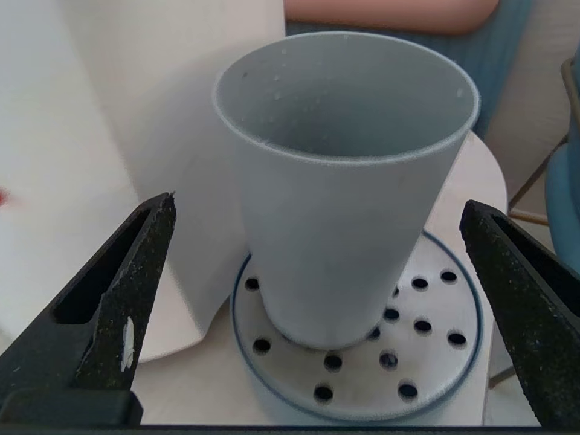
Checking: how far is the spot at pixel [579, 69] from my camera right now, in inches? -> 30.2 inches
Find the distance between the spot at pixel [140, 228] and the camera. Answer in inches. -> 4.4 inches
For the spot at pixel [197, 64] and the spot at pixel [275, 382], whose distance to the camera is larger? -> the spot at pixel [275, 382]
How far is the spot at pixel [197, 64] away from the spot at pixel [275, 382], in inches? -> 5.0 inches
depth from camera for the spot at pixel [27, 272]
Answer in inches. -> 6.1 inches
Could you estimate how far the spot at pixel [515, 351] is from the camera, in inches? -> 3.6 inches
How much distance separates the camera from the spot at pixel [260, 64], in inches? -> 5.3 inches
